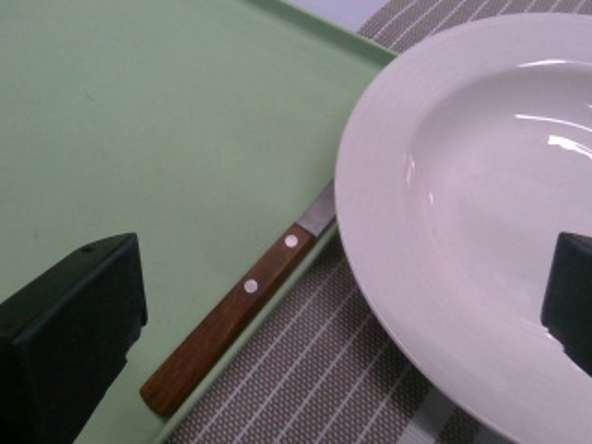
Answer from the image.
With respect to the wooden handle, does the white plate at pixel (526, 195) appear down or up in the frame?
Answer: up
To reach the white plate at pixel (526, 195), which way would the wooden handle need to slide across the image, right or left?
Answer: right
